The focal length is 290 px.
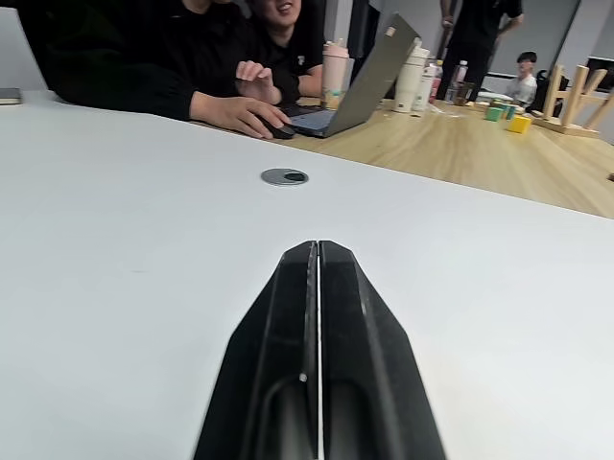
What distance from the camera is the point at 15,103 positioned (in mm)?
524

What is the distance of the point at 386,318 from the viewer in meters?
0.063

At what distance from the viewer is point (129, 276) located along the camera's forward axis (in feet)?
0.606

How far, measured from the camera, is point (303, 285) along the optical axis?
0.228 feet

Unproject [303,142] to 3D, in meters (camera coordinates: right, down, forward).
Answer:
(-0.012, -0.193, 0.561)

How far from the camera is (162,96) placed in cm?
54.2

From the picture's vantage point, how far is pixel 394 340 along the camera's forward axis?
0.061 meters

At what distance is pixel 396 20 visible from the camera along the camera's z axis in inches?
20.00

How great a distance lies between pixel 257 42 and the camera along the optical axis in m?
0.834

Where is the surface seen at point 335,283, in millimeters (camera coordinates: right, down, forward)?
(6, 10, 70)

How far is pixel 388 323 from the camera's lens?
63mm

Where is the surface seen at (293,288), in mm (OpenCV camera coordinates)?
(-4, 11, 68)
